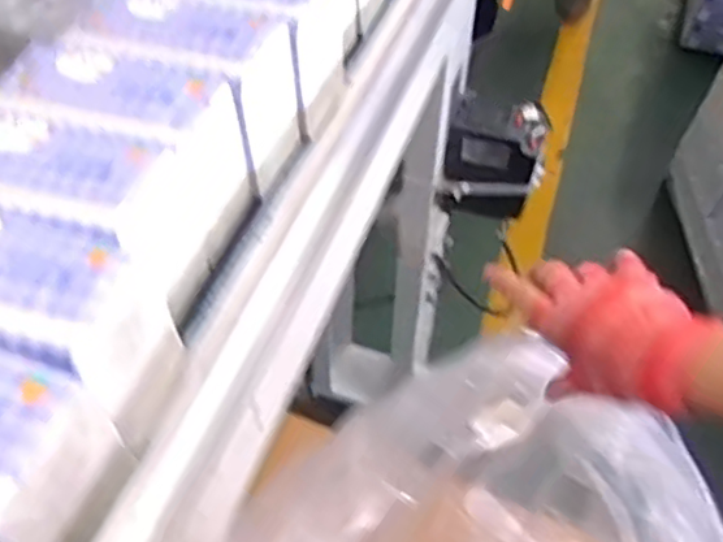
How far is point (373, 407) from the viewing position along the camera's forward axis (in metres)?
0.514

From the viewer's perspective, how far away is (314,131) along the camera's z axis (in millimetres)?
511

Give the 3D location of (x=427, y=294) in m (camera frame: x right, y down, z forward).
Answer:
(0.087, 0.031, 1.056)

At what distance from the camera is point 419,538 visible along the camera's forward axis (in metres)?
0.701

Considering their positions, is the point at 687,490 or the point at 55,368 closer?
the point at 55,368

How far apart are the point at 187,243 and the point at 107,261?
71 mm

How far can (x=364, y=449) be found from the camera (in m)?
0.511

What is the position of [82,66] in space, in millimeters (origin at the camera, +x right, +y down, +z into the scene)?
(-148, -108, 417)

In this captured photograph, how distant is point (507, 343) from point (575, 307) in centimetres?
7.9

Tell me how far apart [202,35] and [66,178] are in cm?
12.4

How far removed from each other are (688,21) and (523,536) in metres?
1.799

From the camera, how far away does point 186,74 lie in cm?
41.2

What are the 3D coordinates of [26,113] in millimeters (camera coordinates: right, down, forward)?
(-167, -78, 390)

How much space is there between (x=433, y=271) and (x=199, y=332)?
62.5 cm

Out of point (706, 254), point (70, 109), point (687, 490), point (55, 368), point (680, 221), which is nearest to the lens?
point (55, 368)

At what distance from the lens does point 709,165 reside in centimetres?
162.2

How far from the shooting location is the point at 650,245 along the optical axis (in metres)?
1.826

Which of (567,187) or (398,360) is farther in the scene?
(567,187)

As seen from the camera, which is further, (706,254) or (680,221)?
(680,221)

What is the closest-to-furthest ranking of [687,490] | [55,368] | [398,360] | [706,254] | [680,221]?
[55,368] → [687,490] → [398,360] → [706,254] → [680,221]

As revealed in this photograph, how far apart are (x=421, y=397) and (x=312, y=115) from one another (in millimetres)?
195

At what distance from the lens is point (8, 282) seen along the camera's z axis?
1.044 feet

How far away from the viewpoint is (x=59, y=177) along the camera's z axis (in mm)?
359
